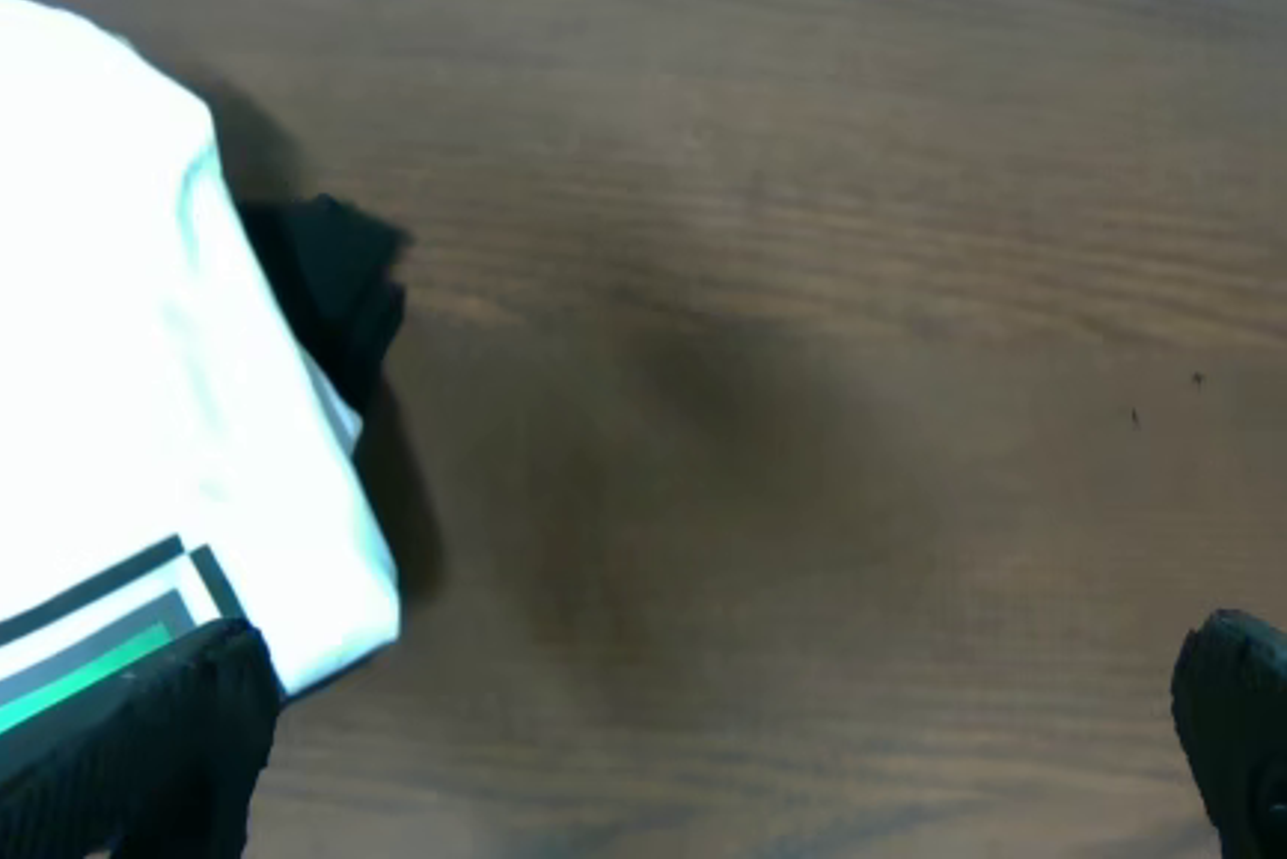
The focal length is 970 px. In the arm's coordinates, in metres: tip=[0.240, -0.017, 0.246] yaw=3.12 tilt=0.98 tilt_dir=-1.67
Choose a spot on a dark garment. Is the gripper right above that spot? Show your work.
Dark garment: at (337, 277)
Where the gripper would land: (630, 813)
Offset right in the image ≈ -0.127 m
Offset up in the image ≈ 0.185 m
Image right, in the arm's axes = (cos(yaw), sin(yaw)) = (cos(3.12), sin(3.12)) = (-1.000, 0.022)
Image up, in the arm's axes = (-sin(yaw), cos(yaw)) = (-0.022, -1.000)
Move = offset right × image right + offset up × image up = -0.127 × (-1.000, 0.022) + 0.185 × (-0.022, -1.000) = (0.123, -0.188) m
Target = tip + move = (0.240, -0.017) + (0.123, -0.188) = (0.363, -0.205) m
Distance to move = √(0.123² + (-0.188)²) = 0.225 m
Lined up (within 0.02 m)? 0.225 ≥ 0.02, so no
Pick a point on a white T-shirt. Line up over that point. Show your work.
White T-shirt: at (40, 325)
Where the gripper would land: (630, 813)
Offset right in the image ≈ -0.183 m
Offset up in the image ≈ 0.119 m
Image right, in the arm's axes = (cos(yaw), sin(yaw)) = (cos(3.12), sin(3.12)) = (-1.000, 0.022)
Image up, in the arm's axes = (-sin(yaw), cos(yaw)) = (-0.022, -1.000)
Move = offset right × image right + offset up × image up = -0.183 × (-1.000, 0.022) + 0.119 × (-0.022, -1.000) = (0.180, -0.123) m
Target = tip + move = (0.240, -0.017) + (0.180, -0.123) = (0.420, -0.140) m
Distance to move = √(0.180² + (-0.123)²) = 0.218 m
Lined up before moving (within 0.02 m)? 0.218 ≥ 0.02, so no
